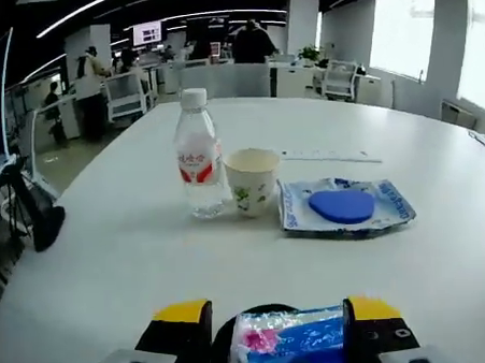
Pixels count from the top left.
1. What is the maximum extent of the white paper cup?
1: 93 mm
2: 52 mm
1
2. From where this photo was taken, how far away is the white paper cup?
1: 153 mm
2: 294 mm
2
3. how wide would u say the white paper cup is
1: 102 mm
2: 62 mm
2
